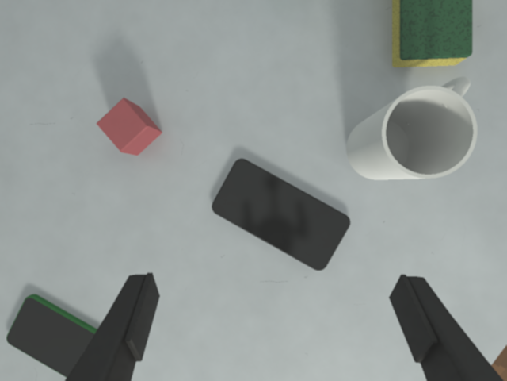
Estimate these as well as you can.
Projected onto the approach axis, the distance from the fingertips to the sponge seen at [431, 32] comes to 10.6 in.
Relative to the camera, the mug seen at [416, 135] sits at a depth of 12.1 in.
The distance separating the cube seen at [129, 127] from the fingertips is 10.2 in.
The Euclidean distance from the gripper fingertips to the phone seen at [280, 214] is 8.7 in.
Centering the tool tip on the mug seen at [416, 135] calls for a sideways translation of 6.4 in to the right.
